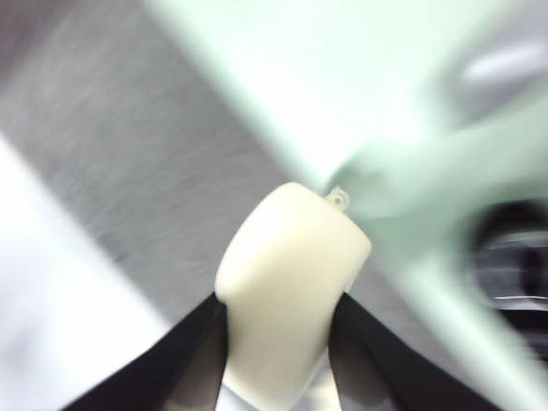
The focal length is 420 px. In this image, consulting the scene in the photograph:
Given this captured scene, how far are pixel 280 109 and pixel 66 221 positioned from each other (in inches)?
7.41

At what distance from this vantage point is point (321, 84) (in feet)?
0.580

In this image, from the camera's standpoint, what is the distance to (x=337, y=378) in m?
0.110

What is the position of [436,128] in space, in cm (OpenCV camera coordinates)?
(6.6, -3.1, 17.2)

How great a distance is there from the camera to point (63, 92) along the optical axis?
280mm

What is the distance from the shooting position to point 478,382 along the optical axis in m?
0.202

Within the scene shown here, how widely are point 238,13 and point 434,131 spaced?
99mm

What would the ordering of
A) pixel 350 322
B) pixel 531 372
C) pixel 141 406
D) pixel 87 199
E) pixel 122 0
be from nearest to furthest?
pixel 141 406 < pixel 350 322 < pixel 531 372 < pixel 122 0 < pixel 87 199

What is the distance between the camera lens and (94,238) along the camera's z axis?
11.41 inches

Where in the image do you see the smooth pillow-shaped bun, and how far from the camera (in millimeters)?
[290,292], 105 millimeters

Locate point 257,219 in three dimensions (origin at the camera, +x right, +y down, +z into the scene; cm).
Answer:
(-0.4, 0.4, 11.3)

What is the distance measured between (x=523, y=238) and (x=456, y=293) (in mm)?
38

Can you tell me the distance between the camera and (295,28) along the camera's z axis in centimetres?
17.4

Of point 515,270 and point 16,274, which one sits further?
point 16,274

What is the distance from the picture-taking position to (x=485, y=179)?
0.610 ft

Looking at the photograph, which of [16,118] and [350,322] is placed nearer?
[350,322]

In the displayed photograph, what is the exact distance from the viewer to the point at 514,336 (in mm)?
193

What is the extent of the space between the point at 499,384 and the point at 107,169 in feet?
0.831
